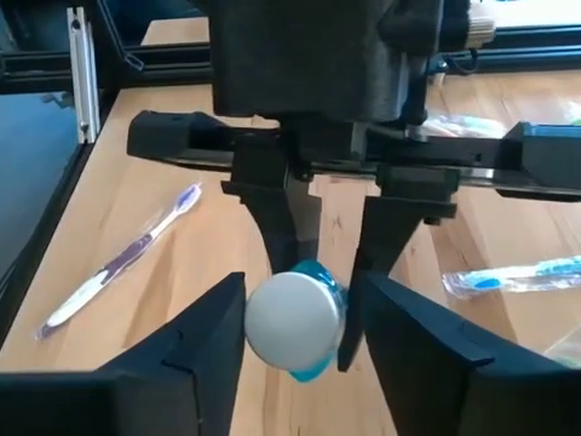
### distance from camera to the silver-white cap at (293,319)?
about 0.088 m

### The spot at (531,208) is how far from the camera?
about 0.362 m

### From this vantage point, how far off is the spot at (304,313)?
about 0.087 m

